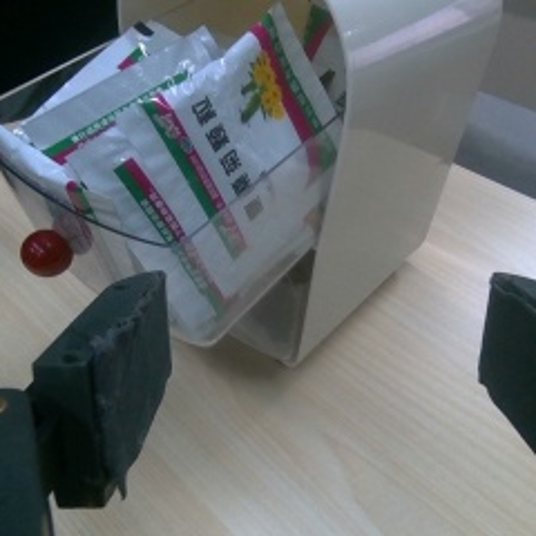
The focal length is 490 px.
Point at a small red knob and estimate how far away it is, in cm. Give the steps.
Location: (45, 253)
Endpoints: (21, 253), (72, 253)
Span in pixels = 72 - 21 = 51 px
True span ≈ 1.7 cm
Depth = focal length · true span / span in pixels = 490 · 1.7 / 51 = 16.3 cm
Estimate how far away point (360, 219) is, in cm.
23.2
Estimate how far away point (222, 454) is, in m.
0.246
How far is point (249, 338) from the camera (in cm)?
26.7
